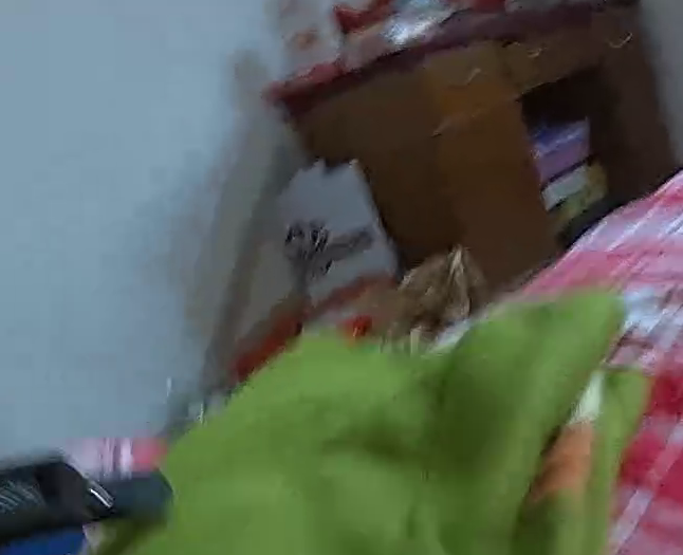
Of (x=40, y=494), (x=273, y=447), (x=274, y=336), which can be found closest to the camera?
(x=40, y=494)

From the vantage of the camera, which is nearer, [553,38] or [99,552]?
[99,552]

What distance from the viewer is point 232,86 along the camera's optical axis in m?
1.818

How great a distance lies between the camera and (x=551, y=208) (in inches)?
72.08

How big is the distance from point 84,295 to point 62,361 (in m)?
0.174

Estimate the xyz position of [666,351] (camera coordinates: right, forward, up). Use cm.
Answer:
(15.4, 28.2, -3.1)

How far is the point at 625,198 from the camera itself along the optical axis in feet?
6.672

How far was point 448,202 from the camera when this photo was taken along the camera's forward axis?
1581 millimetres

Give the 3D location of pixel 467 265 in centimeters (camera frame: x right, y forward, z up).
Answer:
(30.4, 156.5, 3.1)

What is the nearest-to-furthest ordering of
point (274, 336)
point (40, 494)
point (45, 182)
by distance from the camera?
point (40, 494), point (45, 182), point (274, 336)

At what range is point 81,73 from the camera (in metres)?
1.567

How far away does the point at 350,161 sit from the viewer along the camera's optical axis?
179.1cm

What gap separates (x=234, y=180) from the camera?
1841 mm

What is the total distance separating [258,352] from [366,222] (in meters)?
0.462

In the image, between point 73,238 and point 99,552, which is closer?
point 99,552

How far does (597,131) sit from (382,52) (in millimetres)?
882

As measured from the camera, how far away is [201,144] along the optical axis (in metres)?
1.776

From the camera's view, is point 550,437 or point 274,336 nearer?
point 550,437

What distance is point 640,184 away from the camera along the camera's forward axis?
200.6cm

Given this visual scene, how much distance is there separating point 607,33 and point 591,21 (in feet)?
0.272

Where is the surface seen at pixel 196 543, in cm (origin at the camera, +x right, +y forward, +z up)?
(-5.3, 20.8, -8.8)

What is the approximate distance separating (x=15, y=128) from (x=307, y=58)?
0.805 meters

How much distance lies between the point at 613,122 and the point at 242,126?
115.0 centimetres
